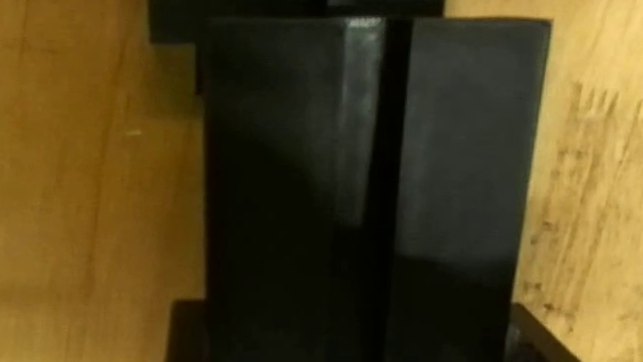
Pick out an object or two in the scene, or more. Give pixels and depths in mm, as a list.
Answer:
- held bar (341,206): 143 mm

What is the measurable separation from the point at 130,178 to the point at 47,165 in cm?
2.0

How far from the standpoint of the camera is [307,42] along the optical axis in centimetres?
12.8

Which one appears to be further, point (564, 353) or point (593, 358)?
point (593, 358)

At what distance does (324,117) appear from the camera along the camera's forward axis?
131mm

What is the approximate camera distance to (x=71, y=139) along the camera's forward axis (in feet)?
0.558

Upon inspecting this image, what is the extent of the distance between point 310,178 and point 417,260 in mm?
27

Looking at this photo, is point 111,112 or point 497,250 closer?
point 497,250

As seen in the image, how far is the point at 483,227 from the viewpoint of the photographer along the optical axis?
0.468ft

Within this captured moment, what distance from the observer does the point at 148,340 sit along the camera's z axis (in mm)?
187

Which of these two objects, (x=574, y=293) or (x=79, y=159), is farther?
(x=574, y=293)

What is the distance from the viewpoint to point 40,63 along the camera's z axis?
0.539 ft

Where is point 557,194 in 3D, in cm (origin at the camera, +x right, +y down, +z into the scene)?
(6.0, 0.4, 19.9)

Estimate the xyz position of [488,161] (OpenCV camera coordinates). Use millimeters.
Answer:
(30, -3, 139)

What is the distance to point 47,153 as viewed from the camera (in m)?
0.170

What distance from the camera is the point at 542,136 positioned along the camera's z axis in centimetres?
19.4

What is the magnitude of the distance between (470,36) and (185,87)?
6.9 cm

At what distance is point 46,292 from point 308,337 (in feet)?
0.255
